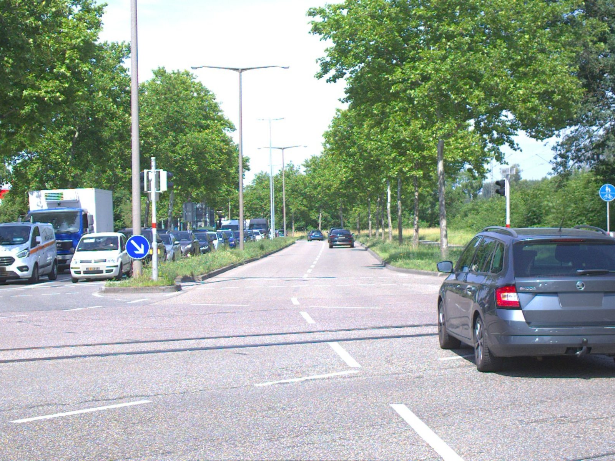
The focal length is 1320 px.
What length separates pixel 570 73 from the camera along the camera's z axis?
46.7 meters

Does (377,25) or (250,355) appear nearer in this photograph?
(250,355)

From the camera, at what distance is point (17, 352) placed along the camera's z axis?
15.8m

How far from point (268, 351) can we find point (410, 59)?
3883cm

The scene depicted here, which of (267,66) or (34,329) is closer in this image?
(34,329)

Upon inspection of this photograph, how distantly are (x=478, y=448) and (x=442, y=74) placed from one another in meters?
39.2

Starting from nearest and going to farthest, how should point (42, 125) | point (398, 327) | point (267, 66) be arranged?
point (398, 327) → point (42, 125) → point (267, 66)

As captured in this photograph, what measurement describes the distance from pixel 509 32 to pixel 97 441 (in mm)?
39719

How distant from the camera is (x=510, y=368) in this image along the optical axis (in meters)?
12.6

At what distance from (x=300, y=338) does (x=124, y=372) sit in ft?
13.9

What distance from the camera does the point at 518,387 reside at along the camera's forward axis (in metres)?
12.2

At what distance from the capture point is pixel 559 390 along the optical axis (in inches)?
470

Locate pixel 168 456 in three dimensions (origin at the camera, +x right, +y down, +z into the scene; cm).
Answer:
(-90, 146, 854)

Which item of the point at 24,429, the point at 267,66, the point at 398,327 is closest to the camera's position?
the point at 24,429

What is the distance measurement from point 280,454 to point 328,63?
135ft

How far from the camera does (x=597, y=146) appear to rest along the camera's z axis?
54.8 meters

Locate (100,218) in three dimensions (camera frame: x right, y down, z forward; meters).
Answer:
(-8.14, -0.46, 51.60)

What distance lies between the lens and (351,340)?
56.4ft

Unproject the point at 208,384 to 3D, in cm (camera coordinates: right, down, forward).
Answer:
(-94, 145, 1249)

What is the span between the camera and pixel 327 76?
49.1 meters

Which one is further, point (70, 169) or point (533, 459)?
point (70, 169)

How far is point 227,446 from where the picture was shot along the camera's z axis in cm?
896

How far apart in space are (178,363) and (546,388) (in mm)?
4326
